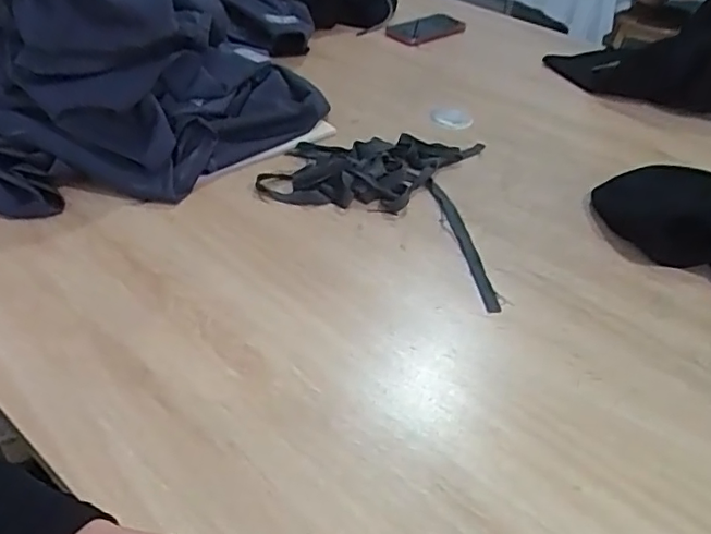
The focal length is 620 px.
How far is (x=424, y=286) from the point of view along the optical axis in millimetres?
629

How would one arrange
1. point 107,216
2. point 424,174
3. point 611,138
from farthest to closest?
point 611,138, point 424,174, point 107,216

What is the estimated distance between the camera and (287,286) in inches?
24.68

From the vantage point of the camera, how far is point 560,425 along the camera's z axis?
0.51 meters

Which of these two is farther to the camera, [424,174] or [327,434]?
[424,174]

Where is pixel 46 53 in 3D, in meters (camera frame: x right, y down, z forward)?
(-0.340, -0.234, 0.687)

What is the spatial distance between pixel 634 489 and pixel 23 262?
1.945ft

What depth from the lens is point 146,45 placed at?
0.69m

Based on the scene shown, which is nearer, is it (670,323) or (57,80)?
(670,323)

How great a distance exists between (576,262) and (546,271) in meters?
0.04

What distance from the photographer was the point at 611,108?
1003 millimetres

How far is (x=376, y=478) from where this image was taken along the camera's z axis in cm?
45.9

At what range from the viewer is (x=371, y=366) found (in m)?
0.55

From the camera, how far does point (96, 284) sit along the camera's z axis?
611 mm

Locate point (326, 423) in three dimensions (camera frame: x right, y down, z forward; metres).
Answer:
(-0.023, 0.124, 0.495)

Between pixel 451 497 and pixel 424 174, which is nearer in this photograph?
pixel 451 497

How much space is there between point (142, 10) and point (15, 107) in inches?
7.50

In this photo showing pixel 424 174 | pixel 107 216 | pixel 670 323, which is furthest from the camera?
pixel 424 174

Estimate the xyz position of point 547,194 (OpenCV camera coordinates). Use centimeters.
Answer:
(23.7, -8.9, 76.6)

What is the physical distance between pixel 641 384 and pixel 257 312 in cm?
35.5

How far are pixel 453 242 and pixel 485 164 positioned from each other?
194 millimetres

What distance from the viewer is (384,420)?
0.50m

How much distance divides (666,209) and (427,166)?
28.7 cm
